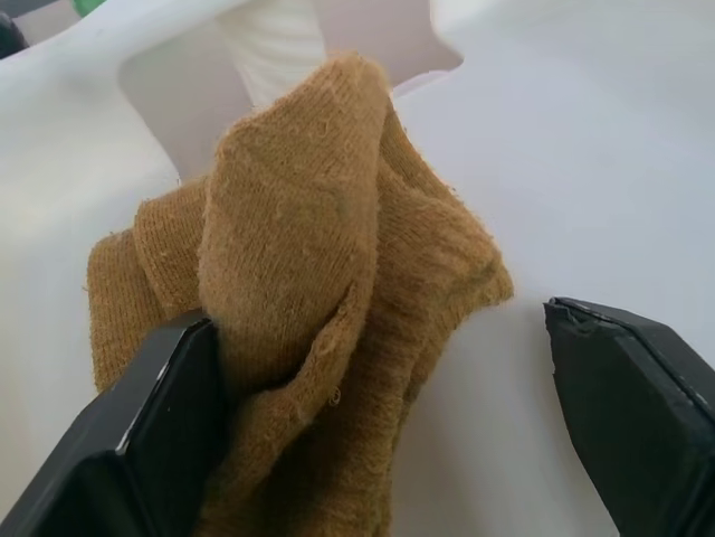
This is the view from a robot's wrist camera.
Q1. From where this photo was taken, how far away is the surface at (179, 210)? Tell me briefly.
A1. Seen from the camera, the surface at (179, 210) lies at a depth of 10 cm.

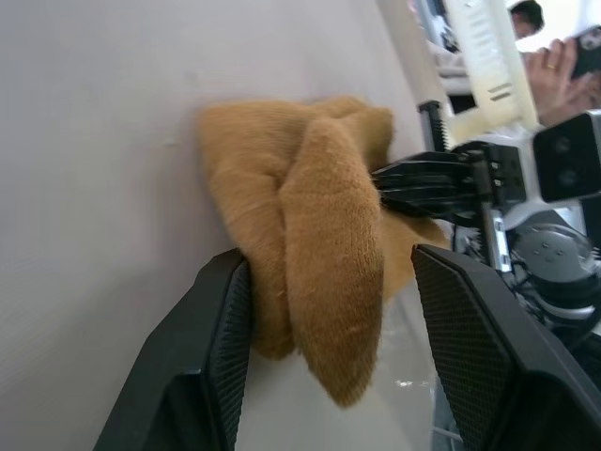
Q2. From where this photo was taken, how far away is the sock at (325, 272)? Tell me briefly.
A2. Seen from the camera, the sock at (325, 272) lies at a depth of 9 cm.

